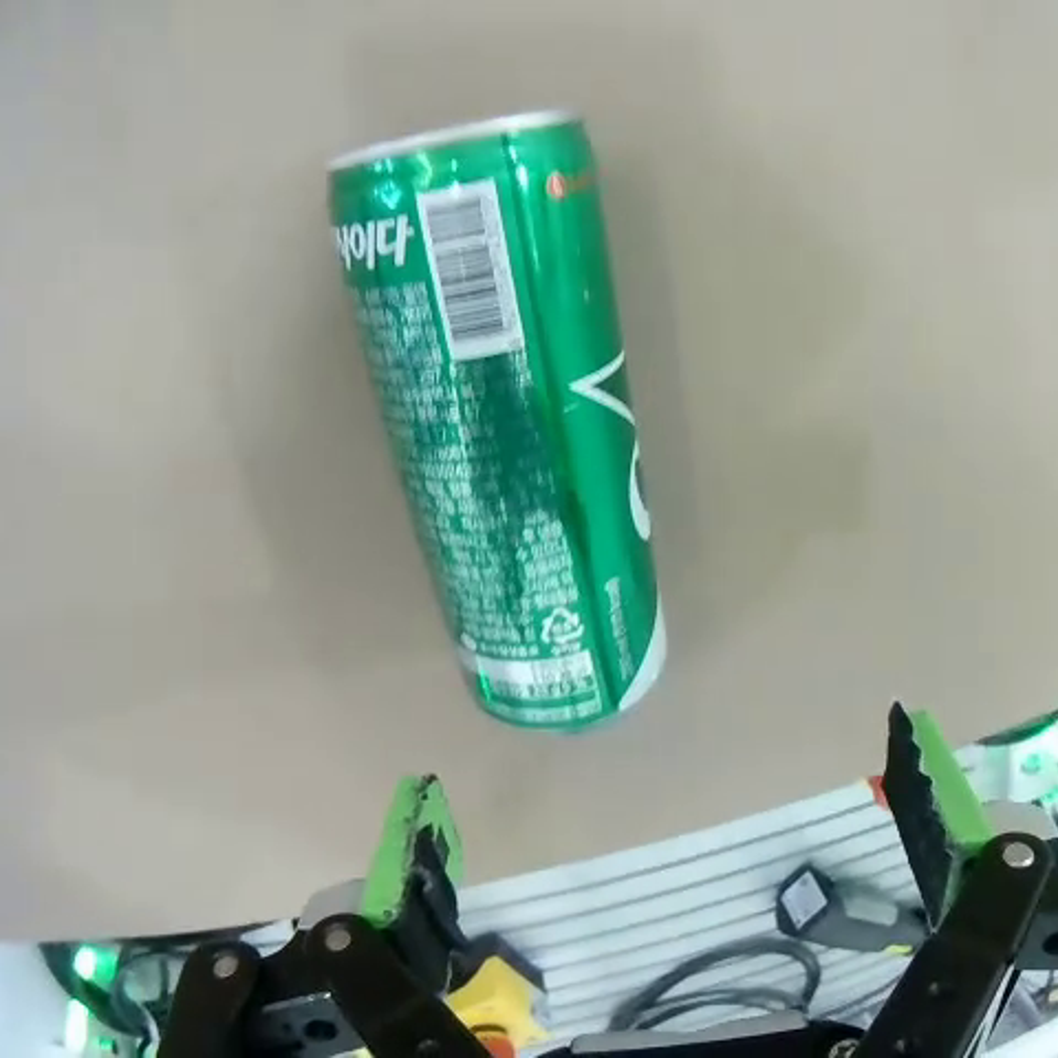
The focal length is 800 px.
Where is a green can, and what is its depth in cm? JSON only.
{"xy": [505, 422], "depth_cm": 14.3}
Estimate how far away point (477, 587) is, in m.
0.163
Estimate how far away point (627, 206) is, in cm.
17.8
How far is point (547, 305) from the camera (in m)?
0.136
